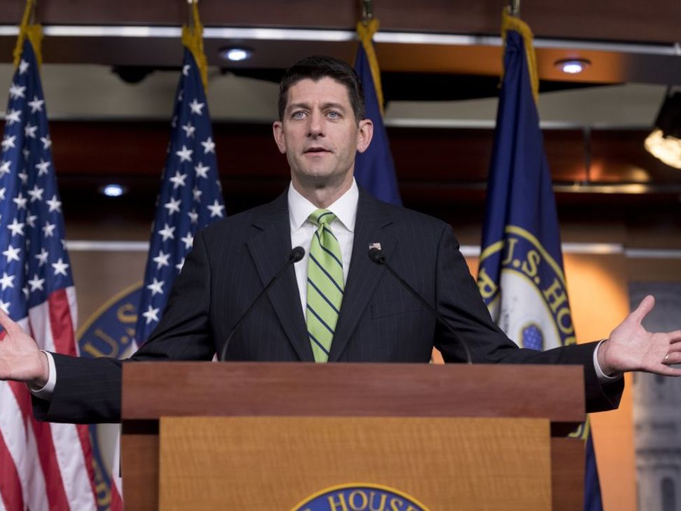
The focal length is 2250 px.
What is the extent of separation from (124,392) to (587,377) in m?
1.15

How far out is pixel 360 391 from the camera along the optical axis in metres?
3.64

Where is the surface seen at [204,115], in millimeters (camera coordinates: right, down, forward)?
(-515, -532, 8529)

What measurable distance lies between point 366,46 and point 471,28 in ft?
1.69

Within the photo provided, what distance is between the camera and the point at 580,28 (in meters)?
8.52

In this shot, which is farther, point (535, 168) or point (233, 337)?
point (535, 168)

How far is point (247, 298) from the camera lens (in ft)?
16.1

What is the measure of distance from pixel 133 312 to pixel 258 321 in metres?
5.93

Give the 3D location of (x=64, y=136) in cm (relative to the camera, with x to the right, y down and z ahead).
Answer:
(-130, -56, 1059)

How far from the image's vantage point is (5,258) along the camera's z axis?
8.02 metres

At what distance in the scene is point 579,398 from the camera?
3714 millimetres

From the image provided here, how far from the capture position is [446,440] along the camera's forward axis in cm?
363

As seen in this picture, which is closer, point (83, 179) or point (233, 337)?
point (233, 337)

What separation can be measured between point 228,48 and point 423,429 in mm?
5112

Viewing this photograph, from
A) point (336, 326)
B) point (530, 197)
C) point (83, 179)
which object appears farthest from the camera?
point (83, 179)

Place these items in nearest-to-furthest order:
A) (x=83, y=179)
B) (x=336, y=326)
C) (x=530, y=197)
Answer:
(x=336, y=326) → (x=530, y=197) → (x=83, y=179)

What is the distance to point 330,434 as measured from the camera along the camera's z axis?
11.8 ft

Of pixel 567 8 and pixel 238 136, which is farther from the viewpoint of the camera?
pixel 238 136

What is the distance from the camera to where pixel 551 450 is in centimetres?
376

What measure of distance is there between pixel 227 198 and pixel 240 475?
731 centimetres

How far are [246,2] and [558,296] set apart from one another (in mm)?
1612

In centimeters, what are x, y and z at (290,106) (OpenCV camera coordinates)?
(-12, -34, 522)

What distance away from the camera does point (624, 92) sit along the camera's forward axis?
11763mm
